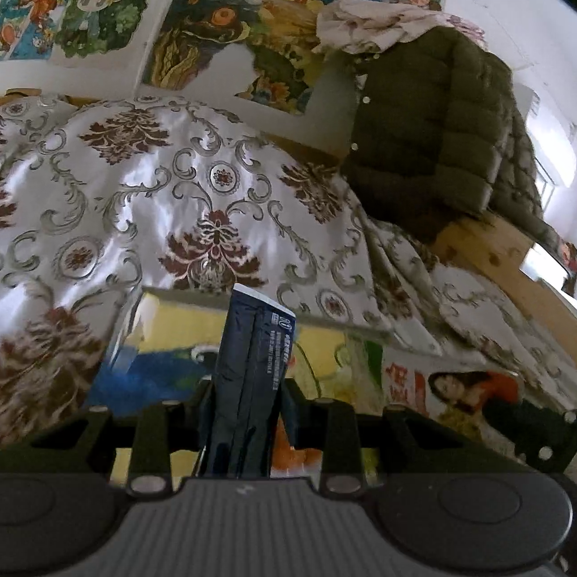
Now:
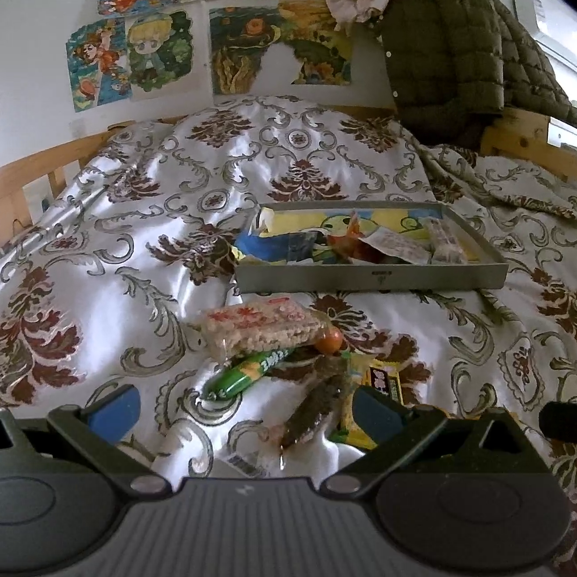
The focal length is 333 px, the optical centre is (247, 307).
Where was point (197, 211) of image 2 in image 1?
[50, 274]
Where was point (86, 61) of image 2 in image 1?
[19, 2]
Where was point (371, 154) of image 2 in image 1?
[309, 222]
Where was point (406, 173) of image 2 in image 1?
[345, 259]
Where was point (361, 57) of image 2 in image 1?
[325, 89]
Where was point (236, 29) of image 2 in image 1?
[199, 13]
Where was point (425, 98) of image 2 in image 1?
[390, 164]
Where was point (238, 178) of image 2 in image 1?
[124, 225]
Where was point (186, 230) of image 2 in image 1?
[24, 314]
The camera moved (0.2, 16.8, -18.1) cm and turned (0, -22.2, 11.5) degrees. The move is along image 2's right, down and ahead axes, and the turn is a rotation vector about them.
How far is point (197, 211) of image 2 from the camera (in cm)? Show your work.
Same point in image 1: (50, 274)
Lens distortion: too large to triangulate
Estimated depth ≈ 58.7 cm
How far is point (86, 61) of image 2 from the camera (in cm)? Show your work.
Same point in image 1: (19, 2)
Lens distortion: too large to triangulate
Estimated depth ≈ 90.6 cm
